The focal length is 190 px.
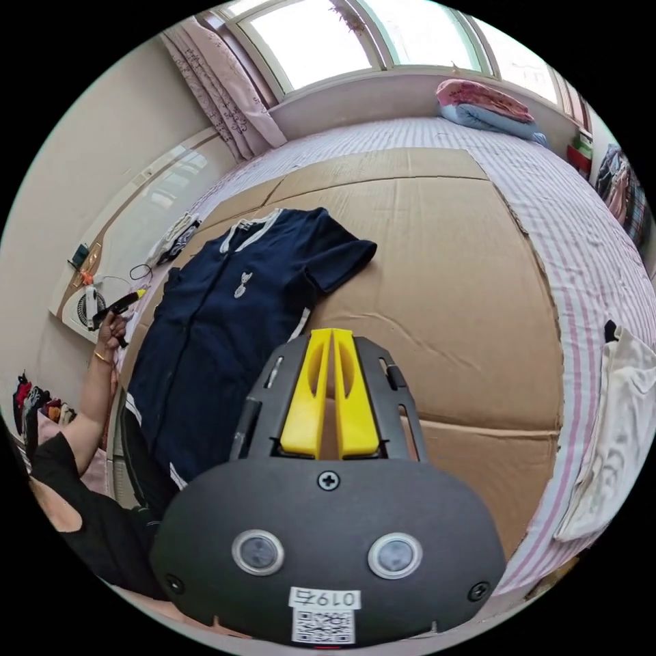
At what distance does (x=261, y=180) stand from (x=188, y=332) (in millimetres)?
1088

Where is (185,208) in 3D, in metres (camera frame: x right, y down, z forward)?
(-1.339, -1.173, 1.263)

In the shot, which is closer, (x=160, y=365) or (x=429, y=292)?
(x=429, y=292)

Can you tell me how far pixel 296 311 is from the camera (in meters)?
0.31

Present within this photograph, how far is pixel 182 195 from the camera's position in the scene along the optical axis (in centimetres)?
120.7

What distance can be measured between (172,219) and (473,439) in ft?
7.17

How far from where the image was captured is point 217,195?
116.9 cm

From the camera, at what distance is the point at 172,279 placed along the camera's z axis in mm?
598

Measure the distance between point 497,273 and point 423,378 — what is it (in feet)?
0.67

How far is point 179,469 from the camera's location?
263mm

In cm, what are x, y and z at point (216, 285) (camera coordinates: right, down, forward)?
(-30.0, -13.1, 45.5)

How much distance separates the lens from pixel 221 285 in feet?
1.46

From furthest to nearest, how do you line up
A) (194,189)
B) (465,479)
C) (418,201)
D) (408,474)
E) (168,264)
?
(194,189), (168,264), (418,201), (465,479), (408,474)

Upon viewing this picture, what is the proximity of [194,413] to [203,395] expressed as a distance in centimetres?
4.6

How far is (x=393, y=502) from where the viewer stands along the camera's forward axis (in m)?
0.04

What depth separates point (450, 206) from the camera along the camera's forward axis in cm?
30.9

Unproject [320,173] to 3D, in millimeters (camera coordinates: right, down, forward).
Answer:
(-35, -624, 597)

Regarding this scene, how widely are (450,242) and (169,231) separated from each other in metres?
1.34

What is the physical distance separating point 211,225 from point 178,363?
2.640ft

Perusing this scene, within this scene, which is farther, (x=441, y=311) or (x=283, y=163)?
(x=283, y=163)

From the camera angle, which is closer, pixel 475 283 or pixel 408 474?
pixel 408 474

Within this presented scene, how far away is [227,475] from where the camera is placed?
1.69 inches

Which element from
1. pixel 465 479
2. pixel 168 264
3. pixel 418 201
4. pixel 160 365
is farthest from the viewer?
pixel 168 264
